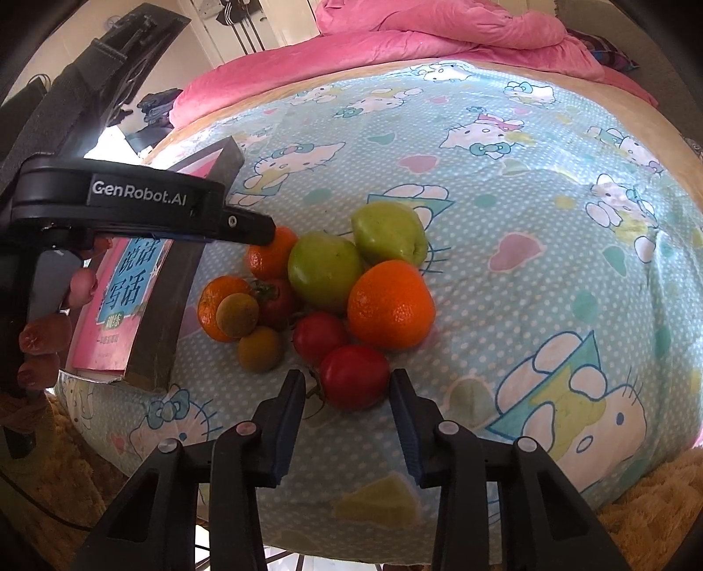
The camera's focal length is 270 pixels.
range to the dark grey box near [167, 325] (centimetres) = 16.8
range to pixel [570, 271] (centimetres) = 11.6
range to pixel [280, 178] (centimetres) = 23.9
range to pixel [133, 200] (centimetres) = 6.0
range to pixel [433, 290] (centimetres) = 14.3
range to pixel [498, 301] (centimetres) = 12.4
